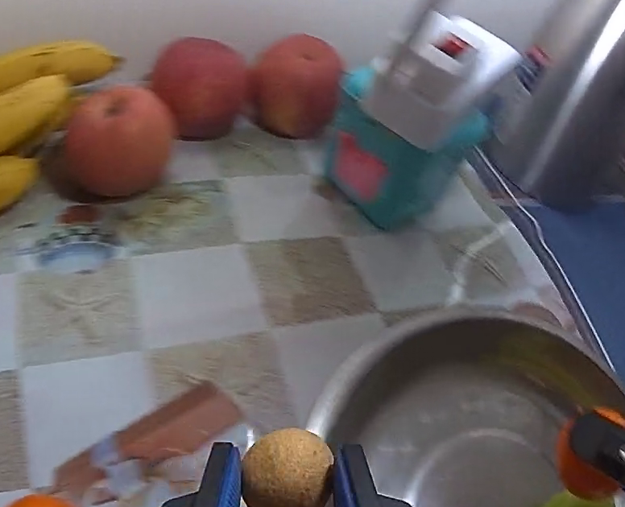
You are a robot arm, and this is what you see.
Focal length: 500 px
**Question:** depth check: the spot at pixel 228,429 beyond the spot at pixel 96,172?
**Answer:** no

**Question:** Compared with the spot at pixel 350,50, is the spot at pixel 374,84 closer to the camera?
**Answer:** yes

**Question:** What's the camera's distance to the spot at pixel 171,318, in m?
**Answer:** 0.253 metres

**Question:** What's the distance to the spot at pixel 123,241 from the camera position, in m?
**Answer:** 0.279 metres

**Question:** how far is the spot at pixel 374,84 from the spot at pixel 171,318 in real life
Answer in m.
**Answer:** 0.165 metres

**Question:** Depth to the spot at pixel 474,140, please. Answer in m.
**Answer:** 0.301 metres

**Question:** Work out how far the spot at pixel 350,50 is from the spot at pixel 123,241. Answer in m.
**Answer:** 0.285 metres

